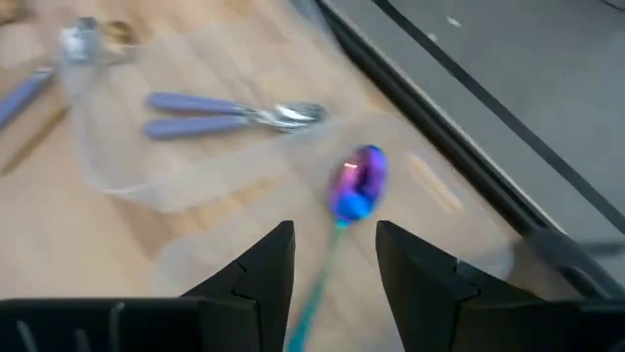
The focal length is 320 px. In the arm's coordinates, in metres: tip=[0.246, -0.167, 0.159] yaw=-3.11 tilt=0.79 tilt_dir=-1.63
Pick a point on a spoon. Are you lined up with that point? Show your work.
Spoon: pixel (358, 181)
Spot straight below the gripper: (305, 283)
Offset right in the image: about 0.038 m
Offset up in the image: about 0.074 m
Image right, in the arm's axes = (cos(yaw), sin(yaw)) = (cos(-3.11), sin(-3.11)) = (-1.000, -0.032)
Image up, in the arm's axes = (-sin(yaw), cos(yaw)) = (0.032, -1.000)
Move = offset right * image right + offset up * image up = 0.038 * (-1.000, -0.032) + 0.074 * (0.032, -1.000) = (-0.036, -0.075) m
Goal = tip + move = (0.246, -0.167) + (-0.036, -0.075) = (0.210, -0.242) m
Length of the move = sqrt((-0.036)^2 + (-0.075)^2) = 0.083 m
Lined up (within 0.02 m)? 0.083 >= 0.02, so no
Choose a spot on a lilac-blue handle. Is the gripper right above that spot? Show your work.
Lilac-blue handle: pixel (177, 102)
Spot straight below the gripper: (305, 283)
Offset right in the image: about -0.124 m
Offset up in the image: about 0.157 m
Image right, in the arm's axes = (cos(yaw), sin(yaw)) = (cos(-3.11), sin(-3.11)) = (-1.000, -0.032)
Image up, in the arm's axes = (-sin(yaw), cos(yaw)) = (0.032, -1.000)
Move = offset right * image right + offset up * image up = -0.124 * (-1.000, -0.032) + 0.157 * (0.032, -1.000) = (0.129, -0.153) m
Goal = tip + move = (0.246, -0.167) + (0.129, -0.153) = (0.375, -0.320) m
Length of the move = sqrt(0.129^2 + (-0.153)^2) = 0.200 m
Lined up (within 0.02 m)? 0.200 >= 0.02, so no
